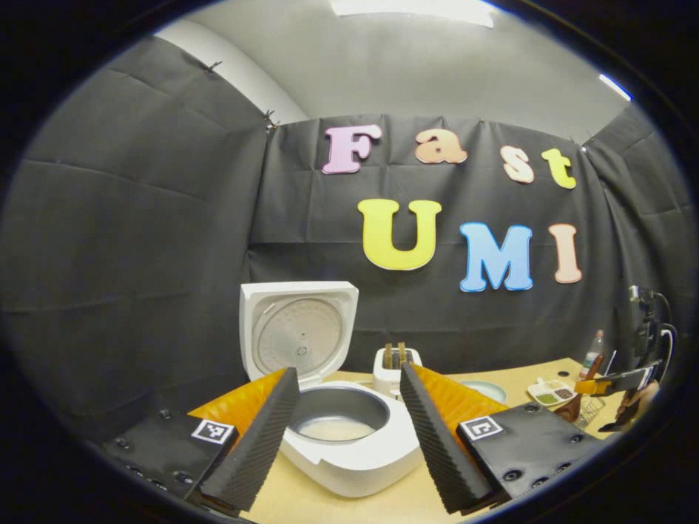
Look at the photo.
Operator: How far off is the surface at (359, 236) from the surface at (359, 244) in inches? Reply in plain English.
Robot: Estimated: 1.6 inches.
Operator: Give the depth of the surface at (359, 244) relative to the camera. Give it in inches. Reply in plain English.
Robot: The surface at (359, 244) sits about 39.6 inches away.
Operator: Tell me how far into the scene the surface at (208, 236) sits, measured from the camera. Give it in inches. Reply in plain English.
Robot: The surface at (208, 236) sits about 33.9 inches away.
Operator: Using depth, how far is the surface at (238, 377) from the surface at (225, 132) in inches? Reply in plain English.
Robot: Approximately 53.8 inches.
